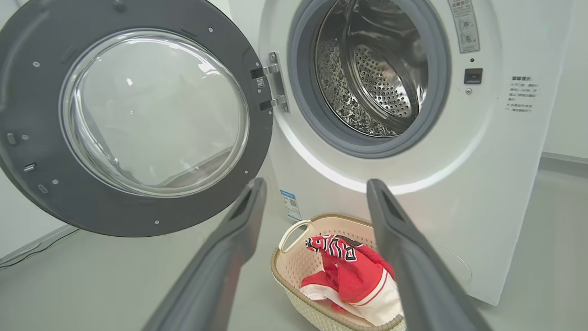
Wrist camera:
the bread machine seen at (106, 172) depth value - not in frame
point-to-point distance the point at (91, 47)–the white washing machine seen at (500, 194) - 60.3 centimeters
